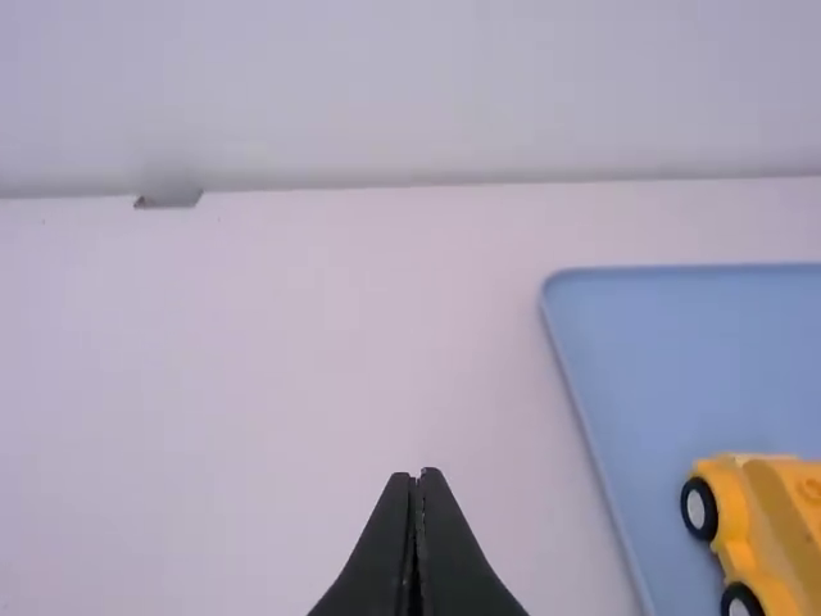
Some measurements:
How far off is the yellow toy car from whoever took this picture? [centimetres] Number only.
21.0
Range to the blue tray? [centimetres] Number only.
32.6
